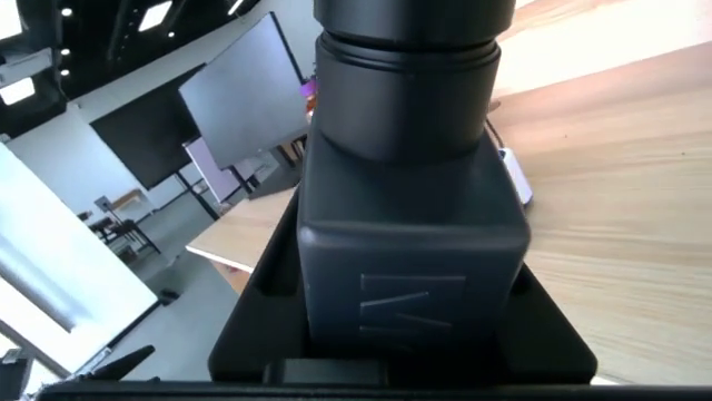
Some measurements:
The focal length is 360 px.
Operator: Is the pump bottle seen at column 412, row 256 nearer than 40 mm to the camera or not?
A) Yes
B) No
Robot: B) No
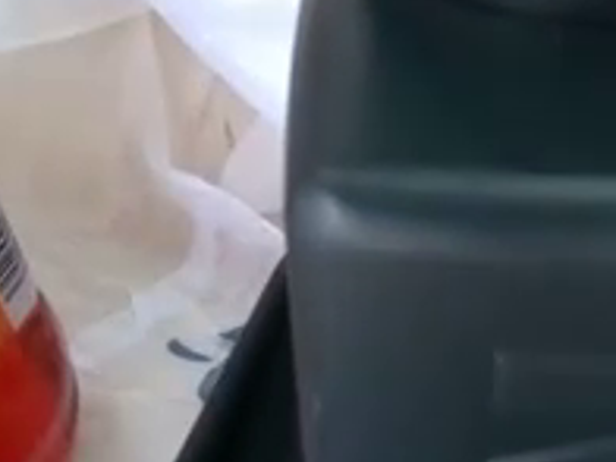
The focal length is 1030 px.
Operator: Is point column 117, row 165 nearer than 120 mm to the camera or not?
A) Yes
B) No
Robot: B) No
